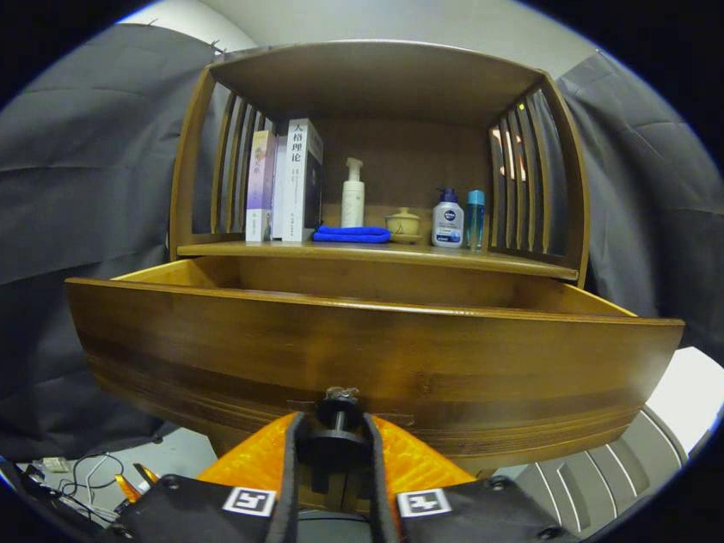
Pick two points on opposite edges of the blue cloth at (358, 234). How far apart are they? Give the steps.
Actual size ≈ 12.9 cm
Edges: (314, 233), (389, 235)
Size in pixels = sqrt((389 - 314)^2 + (235 - 233)^2) = 75 px
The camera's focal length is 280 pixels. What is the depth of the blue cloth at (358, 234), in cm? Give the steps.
Distance from the camera = focal length * actual size / size in pixels = 280 * 12.9 / 75 = 48.2 cm
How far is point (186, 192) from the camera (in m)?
0.318
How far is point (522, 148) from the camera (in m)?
0.340
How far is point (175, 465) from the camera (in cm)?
66.0
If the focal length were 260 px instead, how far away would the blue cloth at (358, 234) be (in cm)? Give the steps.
Distance from the camera = focal length * actual size / size in pixels = 260 * 12.9 / 75 = 44.7 cm
